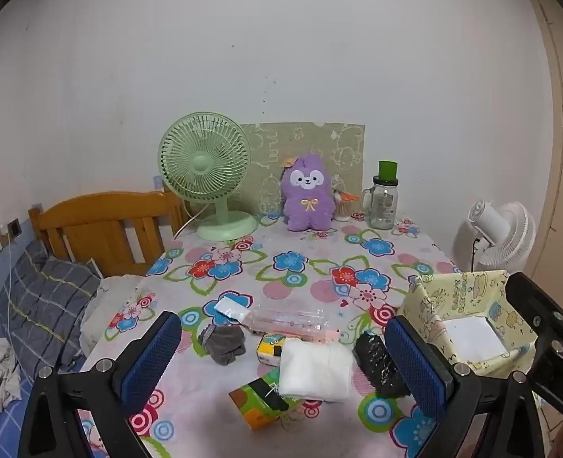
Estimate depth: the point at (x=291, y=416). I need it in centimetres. 21.8
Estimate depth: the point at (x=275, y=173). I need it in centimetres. 74.8
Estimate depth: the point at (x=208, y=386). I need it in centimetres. 25.3
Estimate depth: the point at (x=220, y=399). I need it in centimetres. 23.8
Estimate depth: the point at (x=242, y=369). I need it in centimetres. 28.2
